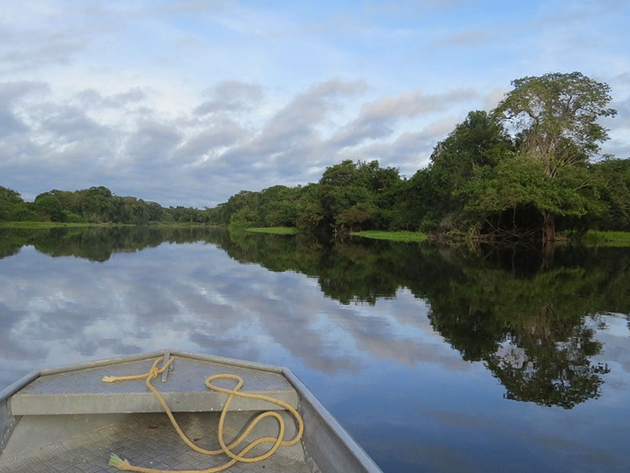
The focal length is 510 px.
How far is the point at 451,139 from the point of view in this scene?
3754 centimetres

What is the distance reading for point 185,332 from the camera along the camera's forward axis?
25.3ft

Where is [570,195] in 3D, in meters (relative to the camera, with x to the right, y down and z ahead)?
(13.97, -2.26, 27.91)

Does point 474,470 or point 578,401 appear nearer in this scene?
point 474,470

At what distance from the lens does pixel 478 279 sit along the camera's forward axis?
1427cm

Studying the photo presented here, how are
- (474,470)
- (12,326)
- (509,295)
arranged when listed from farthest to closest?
(509,295), (12,326), (474,470)

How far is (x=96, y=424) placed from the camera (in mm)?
3537

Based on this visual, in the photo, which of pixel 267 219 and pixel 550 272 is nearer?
pixel 550 272

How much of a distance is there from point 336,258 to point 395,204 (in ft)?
103

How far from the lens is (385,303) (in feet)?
34.9

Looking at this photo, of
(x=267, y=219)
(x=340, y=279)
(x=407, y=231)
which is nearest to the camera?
(x=340, y=279)

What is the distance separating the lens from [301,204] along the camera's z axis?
6366 cm

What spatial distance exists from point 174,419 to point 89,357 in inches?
130

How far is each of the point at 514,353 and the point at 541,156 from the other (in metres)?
27.5

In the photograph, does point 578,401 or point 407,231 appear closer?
point 578,401

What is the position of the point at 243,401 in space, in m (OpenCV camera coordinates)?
(-0.46, 1.08, 3.37)

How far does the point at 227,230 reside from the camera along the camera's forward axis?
7777 centimetres

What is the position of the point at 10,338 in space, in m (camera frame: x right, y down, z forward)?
(-4.19, 1.41, 7.14)

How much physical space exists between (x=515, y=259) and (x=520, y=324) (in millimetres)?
13856

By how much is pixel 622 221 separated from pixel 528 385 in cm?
3880

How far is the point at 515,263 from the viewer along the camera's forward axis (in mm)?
19525

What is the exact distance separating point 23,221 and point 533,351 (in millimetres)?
81766

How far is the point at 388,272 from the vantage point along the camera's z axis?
53.6 feet
